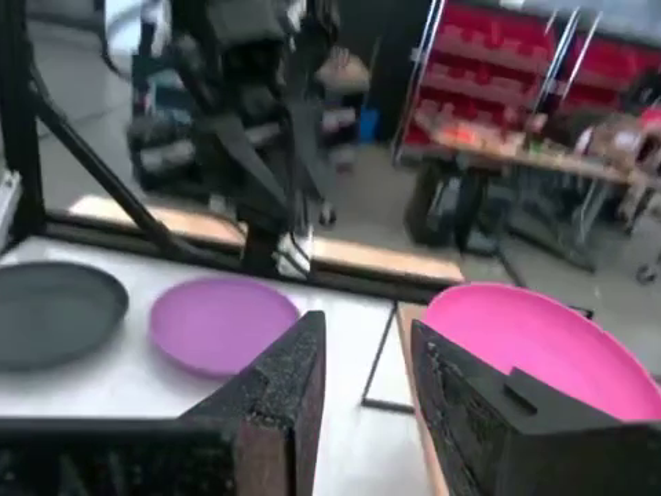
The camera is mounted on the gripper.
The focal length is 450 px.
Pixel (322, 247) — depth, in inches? It's about 32.4 in away.
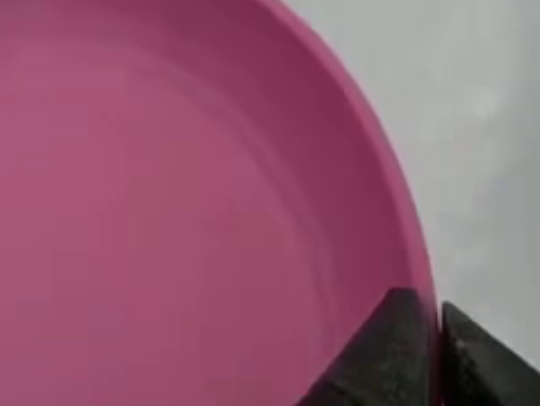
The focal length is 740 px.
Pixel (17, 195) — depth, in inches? It's about 6.2 in away.
